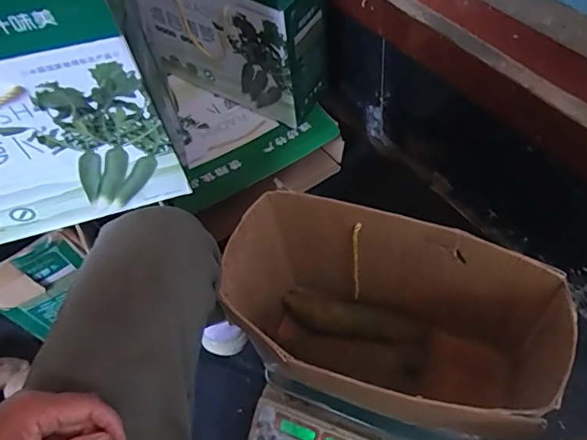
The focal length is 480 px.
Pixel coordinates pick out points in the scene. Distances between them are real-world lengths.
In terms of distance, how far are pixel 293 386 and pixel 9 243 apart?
42.0 cm

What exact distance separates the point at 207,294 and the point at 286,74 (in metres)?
0.48

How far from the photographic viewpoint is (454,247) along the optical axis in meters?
0.54

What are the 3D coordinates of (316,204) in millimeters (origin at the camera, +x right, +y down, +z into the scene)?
(29, -19, 570)

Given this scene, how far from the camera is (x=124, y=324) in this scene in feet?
1.34

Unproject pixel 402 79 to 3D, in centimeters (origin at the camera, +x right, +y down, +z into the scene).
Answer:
(21.0, -26.9, 88.9)

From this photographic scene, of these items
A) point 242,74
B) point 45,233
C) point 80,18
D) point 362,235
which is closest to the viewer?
point 80,18

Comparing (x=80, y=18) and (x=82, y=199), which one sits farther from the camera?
(x=82, y=199)

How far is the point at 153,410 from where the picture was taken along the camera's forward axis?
17.24 inches

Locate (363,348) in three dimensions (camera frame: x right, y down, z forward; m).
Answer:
(0.095, 0.169, 0.641)

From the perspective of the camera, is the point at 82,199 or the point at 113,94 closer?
the point at 113,94

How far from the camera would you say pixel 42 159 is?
577 mm

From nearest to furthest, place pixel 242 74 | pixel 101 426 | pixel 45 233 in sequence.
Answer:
pixel 101 426 < pixel 45 233 < pixel 242 74

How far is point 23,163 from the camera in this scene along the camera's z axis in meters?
0.57

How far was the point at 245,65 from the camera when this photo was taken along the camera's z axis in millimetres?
870

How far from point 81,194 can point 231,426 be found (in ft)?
1.33

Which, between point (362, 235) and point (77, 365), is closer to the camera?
point (77, 365)

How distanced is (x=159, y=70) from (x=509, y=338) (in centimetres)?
78.9

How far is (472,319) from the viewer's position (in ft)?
2.21

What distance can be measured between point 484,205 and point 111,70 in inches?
25.97

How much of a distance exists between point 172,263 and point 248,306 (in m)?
0.20

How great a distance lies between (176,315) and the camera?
1.457 feet

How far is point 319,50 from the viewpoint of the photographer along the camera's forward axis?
874mm
